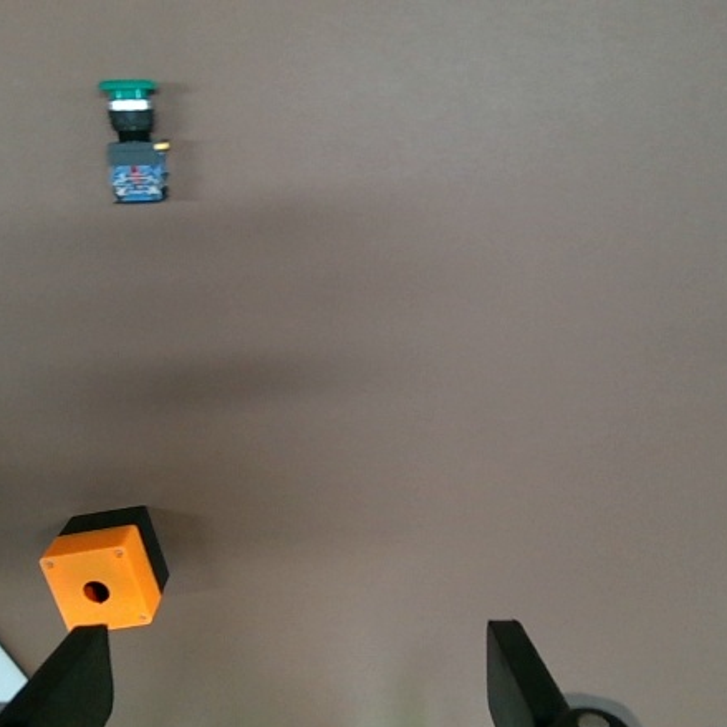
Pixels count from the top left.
Can you confirm the orange box at x=103, y=572 lies to the right of the end effector? Format: JSON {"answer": false}
Does the green button at x=131, y=91 appear on the right-hand side relative to the gripper? Format: JSON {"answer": false}
Measured only along the gripper's pointing direction, how far away from the fingertips is the orange box at x=103, y=572? (in millimetres) No need to be exact. Format: JSON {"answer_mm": 344}
How far is the green button at x=131, y=91 beyond where the jaws currently end, along the gripper axis? (in millimetres) No need to be exact. Format: JSON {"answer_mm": 288}
